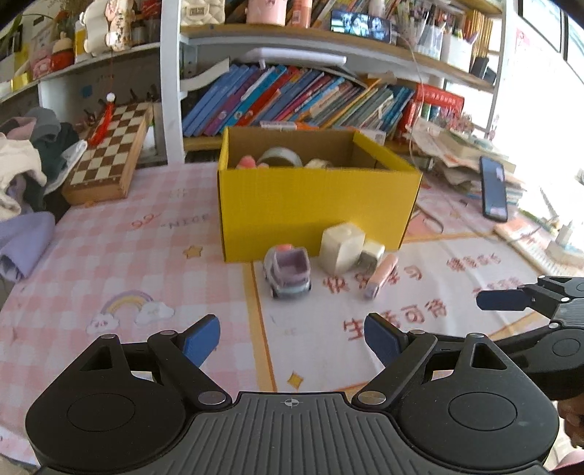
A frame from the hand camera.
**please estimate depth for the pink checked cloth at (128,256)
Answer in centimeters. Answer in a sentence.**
The distance between the lens and the pink checked cloth at (128,256) is 31 centimetres.

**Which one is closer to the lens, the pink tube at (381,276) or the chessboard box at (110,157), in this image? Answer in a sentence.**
Comparing the pink tube at (381,276) and the chessboard box at (110,157), the smaller distance from the camera belongs to the pink tube.

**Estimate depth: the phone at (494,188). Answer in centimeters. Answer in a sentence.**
From the viewpoint of this photo, the phone at (494,188) is 50 centimetres away.

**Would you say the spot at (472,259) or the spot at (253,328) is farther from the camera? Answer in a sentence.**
Of the spot at (472,259) and the spot at (253,328), the one with the larger depth is the spot at (472,259).

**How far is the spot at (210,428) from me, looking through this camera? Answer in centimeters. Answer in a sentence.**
The camera sees the spot at (210,428) at a depth of 5 centimetres.

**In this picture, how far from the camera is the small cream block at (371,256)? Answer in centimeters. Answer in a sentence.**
Measured from the camera, the small cream block at (371,256) is 32 centimetres away.

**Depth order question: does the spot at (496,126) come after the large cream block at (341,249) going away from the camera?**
Yes.

